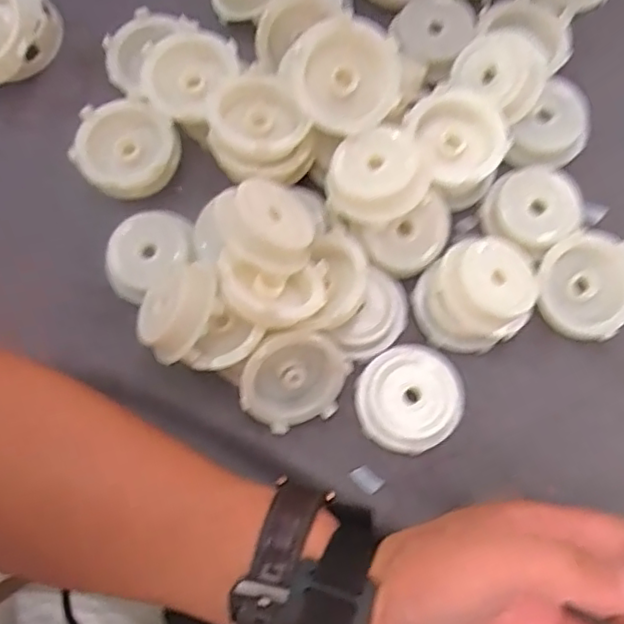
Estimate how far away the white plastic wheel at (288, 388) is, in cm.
32.2
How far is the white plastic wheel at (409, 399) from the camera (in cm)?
32.7
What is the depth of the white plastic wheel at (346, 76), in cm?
31.8
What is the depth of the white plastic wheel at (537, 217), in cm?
34.4
